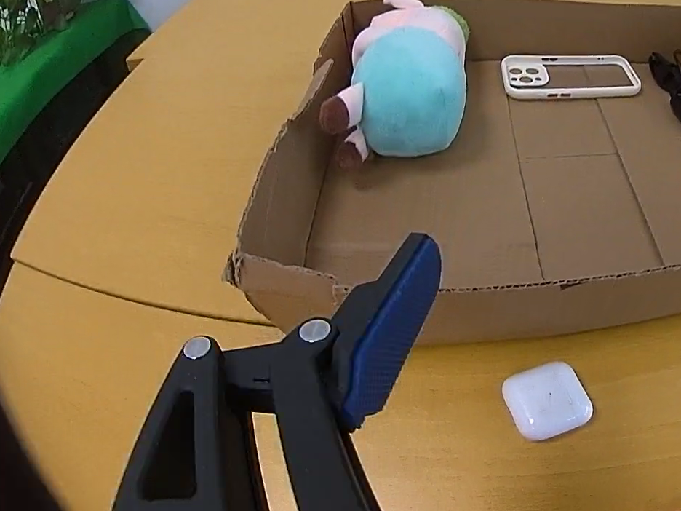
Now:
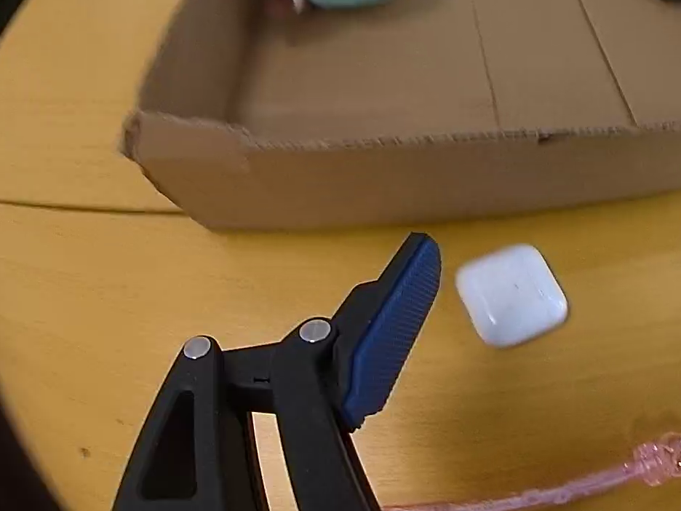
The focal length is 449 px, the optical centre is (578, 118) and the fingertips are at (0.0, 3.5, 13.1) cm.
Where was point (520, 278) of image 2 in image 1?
[553, 388]
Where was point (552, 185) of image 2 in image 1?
[579, 315]
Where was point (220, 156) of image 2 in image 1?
[311, 293]
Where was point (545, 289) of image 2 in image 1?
[574, 396]
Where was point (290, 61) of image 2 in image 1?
[359, 202]
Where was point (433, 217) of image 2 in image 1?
[484, 339]
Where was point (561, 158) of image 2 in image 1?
[590, 292]
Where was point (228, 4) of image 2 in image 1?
[304, 154]
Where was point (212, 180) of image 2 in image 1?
[304, 309]
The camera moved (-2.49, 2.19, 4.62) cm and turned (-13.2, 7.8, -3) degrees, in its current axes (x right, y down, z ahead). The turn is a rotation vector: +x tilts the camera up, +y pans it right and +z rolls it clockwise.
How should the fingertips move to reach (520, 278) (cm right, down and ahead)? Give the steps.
Same point in image 1: (553, 388)
Lens distortion: too large to triangulate
Estimated depth ≈ 18.5 cm
Right of the camera ≈ -2.5 cm
Down from the camera ≈ 6.9 cm
From the fingertips = (right, down, depth) - fingertips = (-2.5, 6.9, 18.5) - (0.0, 3.5, 13.1) = (-2.5, 3.4, 5.4) cm
Between the fingers? no
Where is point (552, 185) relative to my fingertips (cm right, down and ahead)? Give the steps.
Same point in image 1: (579, 315)
Lens distortion: significant, but it mostly cancels in the depth
Without the rotation = (579, 315) rotated by (13.2, -7.8, 3) degrees = (512, 201)
Disparity in x = 512 - 552 = -40 px
Pixels from centre = 512 - 578 = -66 px
Depth = (focal length * move right - pixels from centre * move ahead) / disparity = (449 * (-2.49) - (-66) * 4.62) / (-40) = (-1118.01 - (-304.92)) / (-40) = -813.09 / (-40) = 20.3 cm
Right of the camera = (x - centre x) * depth / focal length = (552 - 578) * 20.3 / 449 = -1.2 cm
Down from the camera = (y - centre y) * depth / focal length = (185 - 118) * 20.3 / 449 = 3.0 cm
From the fingertips = (right, down, depth) - fingertips = (-1.2, 3.0, 20.3) - (0.0, 3.5, 13.1) = (-1.2, -0.5, 7.2) cm
Between the fingers? no
